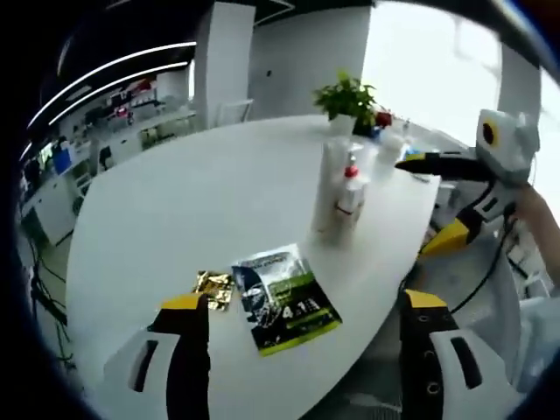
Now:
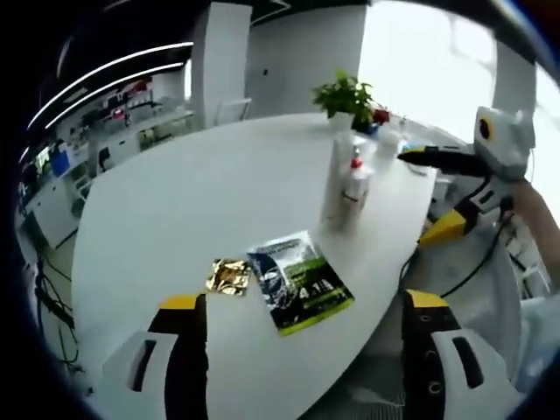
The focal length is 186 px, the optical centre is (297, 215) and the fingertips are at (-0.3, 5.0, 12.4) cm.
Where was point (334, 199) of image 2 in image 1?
[325, 211]
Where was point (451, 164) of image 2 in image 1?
[452, 171]
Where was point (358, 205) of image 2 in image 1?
[352, 217]
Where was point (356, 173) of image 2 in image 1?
[350, 183]
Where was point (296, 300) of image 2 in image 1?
[279, 319]
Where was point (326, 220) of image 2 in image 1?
[317, 232]
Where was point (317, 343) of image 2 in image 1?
[301, 363]
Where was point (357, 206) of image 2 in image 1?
[351, 218]
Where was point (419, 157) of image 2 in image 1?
[419, 165]
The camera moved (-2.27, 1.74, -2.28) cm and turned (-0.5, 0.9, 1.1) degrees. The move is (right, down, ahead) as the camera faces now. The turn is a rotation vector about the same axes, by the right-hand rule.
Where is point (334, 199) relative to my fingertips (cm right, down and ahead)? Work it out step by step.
In image 1: (325, 211)
Lens distortion: small
With the camera's turn undone = (325, 211) rotated by (0.5, -0.9, -1.1) degrees = (322, 209)
Disparity in x = 322 - 334 = -12 px
Pixels from centre = 322 - 297 = 25 px
Depth = (focal length * move right - pixels from centre * move ahead) / disparity = (186 * (-2.27) - 25 * (-2.28)) / (-12) = (-422.22 - (-57)) / (-12) = -365.22 / (-12) = 30.4 cm
Right of the camera = (x - centre x) * depth / focal length = (334 - 297) * 30.4 / 186 = 6.0 cm
Down from the camera = (y - centre y) * depth / focal length = (199 - 215) * 30.4 / 186 = -2.6 cm
From the fingertips = (right, down, depth) - fingertips = (6.0, -2.6, 30.4) - (-0.3, 5.0, 12.4) = (6.3, -7.6, 18.0) cm
Would closing now pinch that exact spot? no
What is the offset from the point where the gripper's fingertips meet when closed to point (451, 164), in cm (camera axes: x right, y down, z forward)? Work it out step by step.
In image 1: (452, 171)
Lens distortion: too large to triangulate
Estimated depth ≈ 17.1 cm
Right of the camera ≈ 19.6 cm
Down from the camera ≈ -6.5 cm
From the fingertips = (right, down, depth) - fingertips = (19.6, -6.5, 17.1) - (-0.3, 5.0, 12.4) = (19.9, -11.5, 4.7) cm
Would closing now pinch that exact spot? no
